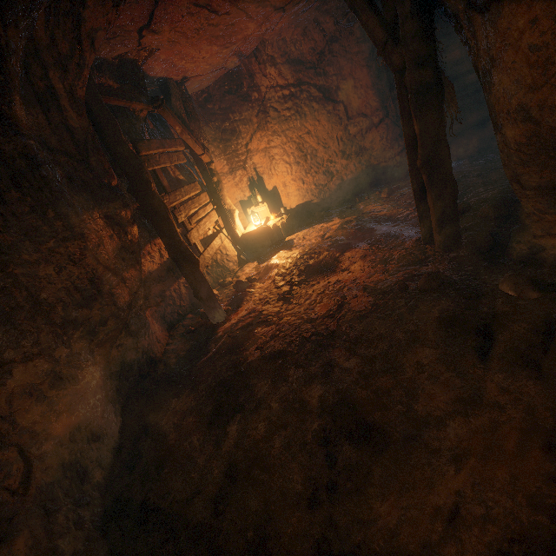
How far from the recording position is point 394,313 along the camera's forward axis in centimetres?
342

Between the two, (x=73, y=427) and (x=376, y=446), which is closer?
(x=376, y=446)

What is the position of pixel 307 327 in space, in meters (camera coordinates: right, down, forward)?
(0.41, 0.71, 3.94)

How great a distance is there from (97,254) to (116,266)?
0.37m

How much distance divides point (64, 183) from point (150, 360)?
287cm

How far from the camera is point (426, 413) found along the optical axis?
238 cm

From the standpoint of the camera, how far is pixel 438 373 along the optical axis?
8.52 feet

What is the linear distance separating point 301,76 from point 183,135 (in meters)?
3.71

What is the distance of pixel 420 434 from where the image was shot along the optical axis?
7.52 feet

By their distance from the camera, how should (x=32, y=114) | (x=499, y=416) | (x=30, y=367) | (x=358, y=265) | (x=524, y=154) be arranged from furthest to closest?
(x=358, y=265), (x=32, y=114), (x=30, y=367), (x=524, y=154), (x=499, y=416)

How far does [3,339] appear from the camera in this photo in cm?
271

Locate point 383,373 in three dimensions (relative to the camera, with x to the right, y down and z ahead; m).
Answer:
(1.09, 0.99, 2.88)

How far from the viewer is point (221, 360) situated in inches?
157

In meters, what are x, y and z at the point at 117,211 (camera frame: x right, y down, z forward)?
(-2.45, -1.02, 4.26)

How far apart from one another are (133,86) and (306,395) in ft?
19.9

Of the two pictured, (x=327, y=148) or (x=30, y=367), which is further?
(x=327, y=148)

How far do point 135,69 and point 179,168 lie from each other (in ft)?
6.70

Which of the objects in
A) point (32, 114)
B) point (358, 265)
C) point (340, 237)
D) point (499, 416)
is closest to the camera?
point (499, 416)

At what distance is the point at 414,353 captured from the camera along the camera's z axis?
9.41ft

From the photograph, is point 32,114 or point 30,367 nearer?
point 30,367

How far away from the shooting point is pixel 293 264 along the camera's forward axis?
19.5 ft

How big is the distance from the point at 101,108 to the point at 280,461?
4.87 metres

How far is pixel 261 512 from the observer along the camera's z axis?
219 cm
